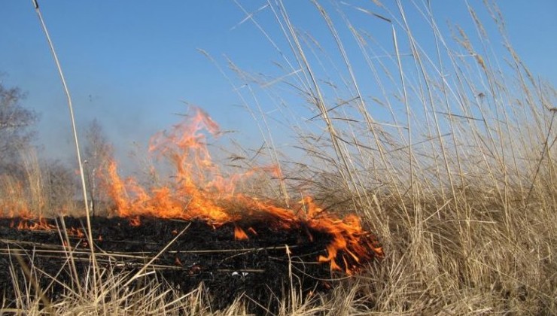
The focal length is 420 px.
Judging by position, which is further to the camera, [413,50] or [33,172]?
[33,172]

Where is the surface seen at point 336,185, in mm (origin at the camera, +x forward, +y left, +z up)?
(2910, -399, -190)

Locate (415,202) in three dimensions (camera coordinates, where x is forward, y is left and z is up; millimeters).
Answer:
(2314, -756, -247)

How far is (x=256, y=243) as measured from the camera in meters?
2.23

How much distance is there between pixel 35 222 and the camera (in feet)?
11.1

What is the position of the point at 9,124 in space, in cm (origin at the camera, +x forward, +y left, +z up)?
(1895, 1213, 151)

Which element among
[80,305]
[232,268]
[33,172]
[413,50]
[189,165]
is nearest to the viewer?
[80,305]

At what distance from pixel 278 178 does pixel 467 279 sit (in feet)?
4.29

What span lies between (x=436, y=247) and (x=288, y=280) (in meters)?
0.90

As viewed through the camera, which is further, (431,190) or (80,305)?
(431,190)

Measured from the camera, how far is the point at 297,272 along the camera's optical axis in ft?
6.85

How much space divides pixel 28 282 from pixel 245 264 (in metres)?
0.92

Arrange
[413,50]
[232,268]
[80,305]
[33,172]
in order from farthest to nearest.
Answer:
[33,172]
[413,50]
[232,268]
[80,305]

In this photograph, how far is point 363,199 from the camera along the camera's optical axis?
8.09 ft

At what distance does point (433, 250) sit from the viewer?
7.34 ft

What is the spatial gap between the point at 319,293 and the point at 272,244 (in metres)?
0.34

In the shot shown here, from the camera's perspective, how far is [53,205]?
7.55m

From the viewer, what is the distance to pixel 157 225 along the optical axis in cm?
252

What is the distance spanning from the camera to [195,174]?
334 cm

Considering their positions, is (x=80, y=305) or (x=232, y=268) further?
(x=232, y=268)

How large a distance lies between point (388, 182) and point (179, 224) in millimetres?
1308

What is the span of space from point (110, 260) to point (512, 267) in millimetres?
1944

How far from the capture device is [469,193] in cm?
280
